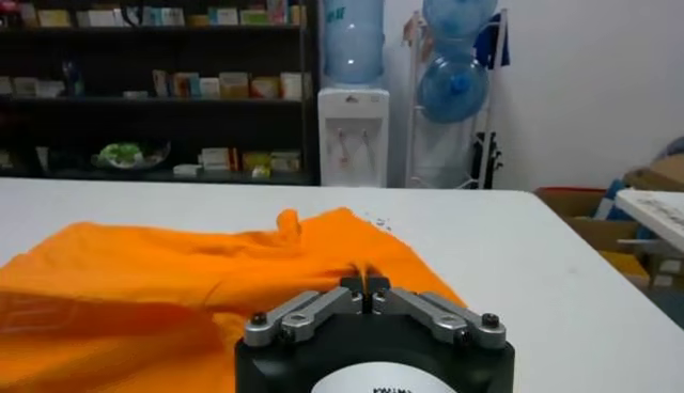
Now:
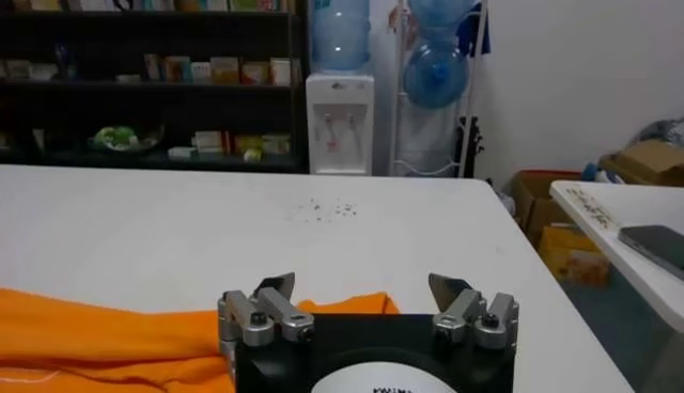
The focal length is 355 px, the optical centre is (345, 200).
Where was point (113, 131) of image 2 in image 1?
[118, 148]
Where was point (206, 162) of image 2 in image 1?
[213, 180]
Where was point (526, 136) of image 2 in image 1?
[546, 151]
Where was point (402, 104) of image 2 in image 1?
[417, 118]
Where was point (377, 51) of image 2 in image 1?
[390, 66]
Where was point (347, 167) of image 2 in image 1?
[361, 184]
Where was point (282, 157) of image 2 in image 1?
[292, 174]
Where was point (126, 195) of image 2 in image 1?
[123, 209]
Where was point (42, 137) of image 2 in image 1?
[45, 155]
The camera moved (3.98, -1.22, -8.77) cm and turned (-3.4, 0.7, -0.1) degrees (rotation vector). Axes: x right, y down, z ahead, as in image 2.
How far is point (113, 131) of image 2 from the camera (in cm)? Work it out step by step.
Same point in image 1: (118, 148)
Lens distortion: small
Without the rotation = (118, 148) rotated by (3.4, -0.7, 0.1) degrees = (109, 125)
Parallax in y = 125 − 131 = -6 px, too small to triangulate
Depth ≈ 182.3 cm
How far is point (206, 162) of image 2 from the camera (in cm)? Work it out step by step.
Same point in image 1: (213, 180)
Lens distortion: small
Without the rotation = (213, 180) rotated by (3.4, -0.7, 0.1) degrees = (207, 158)
Parallax in y = 158 − 162 = -4 px, too small to triangulate
Depth ≈ 182.5 cm
